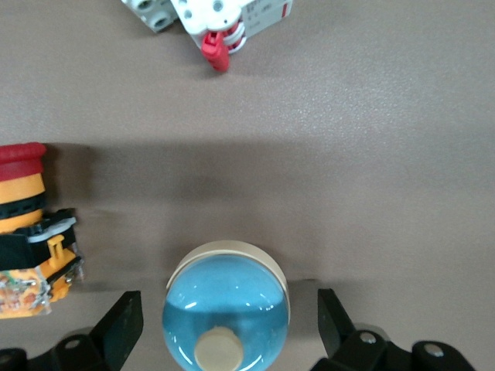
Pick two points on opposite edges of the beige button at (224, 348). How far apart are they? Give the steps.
Actual span ≈ 1.8 cm
Opposite edges: (195, 348), (242, 348)
Span in pixels = 242 - 195 = 47 px
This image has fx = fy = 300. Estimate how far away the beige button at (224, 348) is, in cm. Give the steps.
Distance from the camera = focal length * actual span / span in pixels = 300 * 1.8 / 47 = 11.5 cm
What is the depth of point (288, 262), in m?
0.154
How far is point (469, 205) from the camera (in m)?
0.144
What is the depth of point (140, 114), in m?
0.145
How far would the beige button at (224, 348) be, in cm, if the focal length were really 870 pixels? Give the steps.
Distance from the camera = focal length * actual span / span in pixels = 870 * 1.8 / 47 = 33.3 cm
